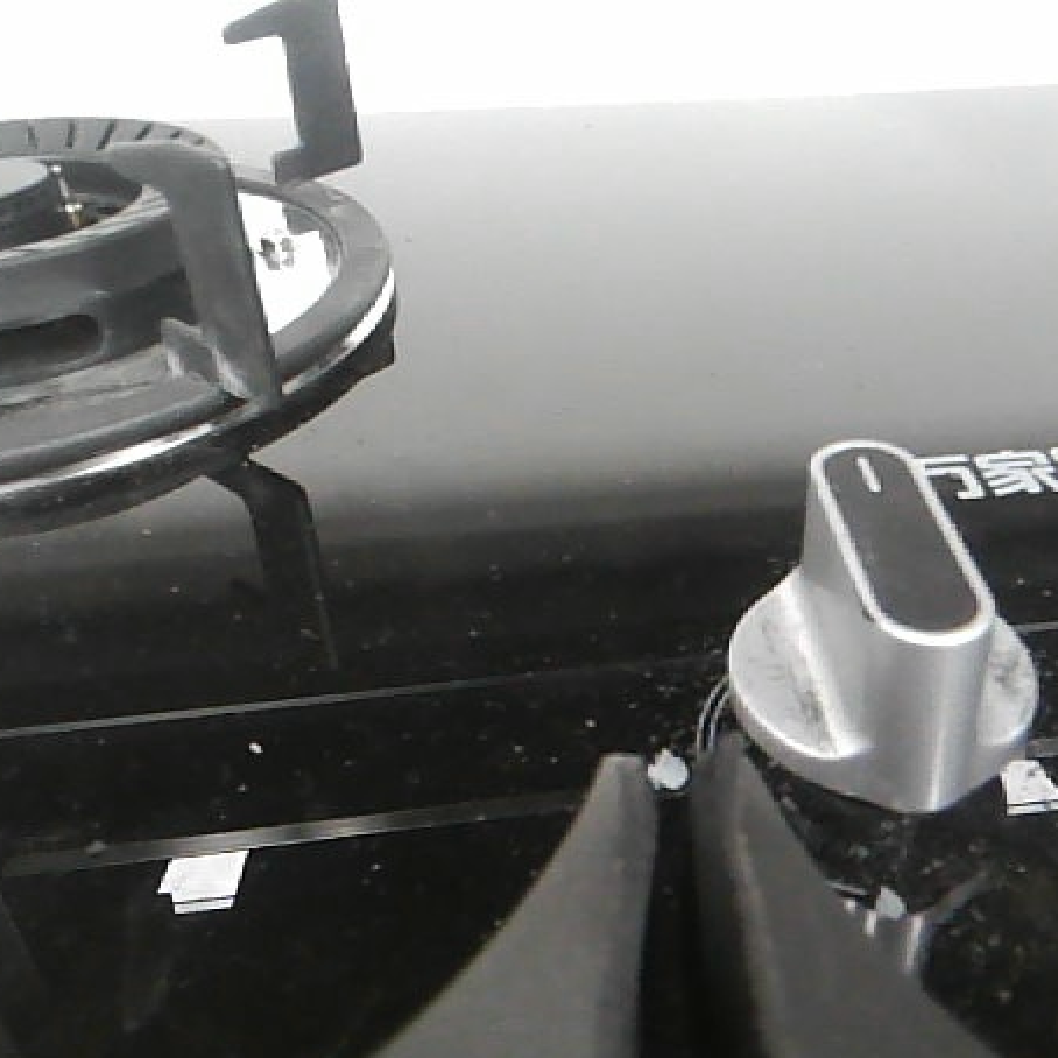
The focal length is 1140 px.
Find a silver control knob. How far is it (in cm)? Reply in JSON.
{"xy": [884, 686], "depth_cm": 13.7}
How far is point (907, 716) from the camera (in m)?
0.14
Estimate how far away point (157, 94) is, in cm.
50.0
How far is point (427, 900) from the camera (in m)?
0.15
